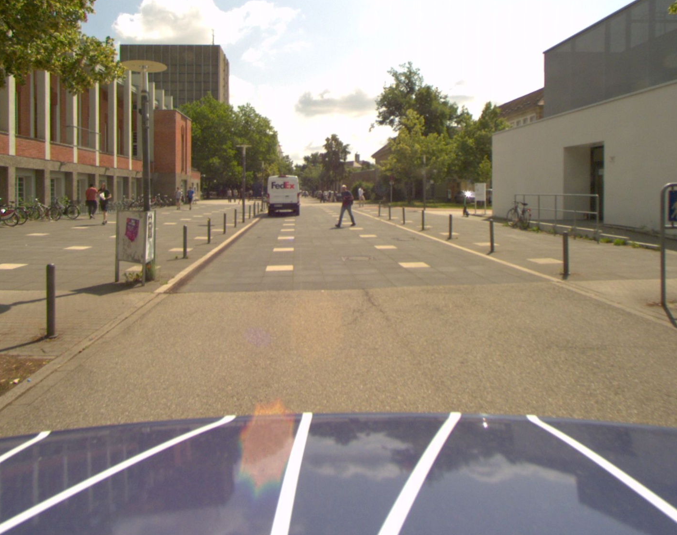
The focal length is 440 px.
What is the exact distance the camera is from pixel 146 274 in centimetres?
757

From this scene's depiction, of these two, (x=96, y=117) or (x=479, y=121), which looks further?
(x=479, y=121)

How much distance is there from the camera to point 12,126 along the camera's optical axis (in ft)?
60.6

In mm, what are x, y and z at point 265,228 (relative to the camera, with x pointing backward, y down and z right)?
(-19282, -1745, -3334)

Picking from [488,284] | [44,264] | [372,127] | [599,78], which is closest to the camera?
[488,284]

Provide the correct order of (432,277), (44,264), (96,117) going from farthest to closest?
(96,117), (44,264), (432,277)

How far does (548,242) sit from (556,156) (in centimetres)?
614

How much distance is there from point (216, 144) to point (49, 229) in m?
57.9

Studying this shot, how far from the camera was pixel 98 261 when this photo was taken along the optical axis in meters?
10.1

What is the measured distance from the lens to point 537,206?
770 inches

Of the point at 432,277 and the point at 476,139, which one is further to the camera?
the point at 476,139

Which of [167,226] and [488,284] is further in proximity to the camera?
[167,226]

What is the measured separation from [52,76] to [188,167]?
42.5 meters

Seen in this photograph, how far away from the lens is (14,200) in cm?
1928

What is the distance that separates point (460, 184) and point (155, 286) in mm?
54396

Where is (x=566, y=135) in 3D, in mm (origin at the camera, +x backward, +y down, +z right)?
(-16945, -5111, 8740)

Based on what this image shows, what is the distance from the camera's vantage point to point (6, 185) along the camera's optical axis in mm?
18776

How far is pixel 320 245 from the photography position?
1373 cm

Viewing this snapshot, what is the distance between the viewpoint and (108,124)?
112 feet

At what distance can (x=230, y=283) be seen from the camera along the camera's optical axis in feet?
27.3

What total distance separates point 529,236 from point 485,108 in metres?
30.2

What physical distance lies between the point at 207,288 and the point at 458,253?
21.6 feet

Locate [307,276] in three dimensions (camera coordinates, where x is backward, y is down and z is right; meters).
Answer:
(-8.91, 0.15, -0.68)
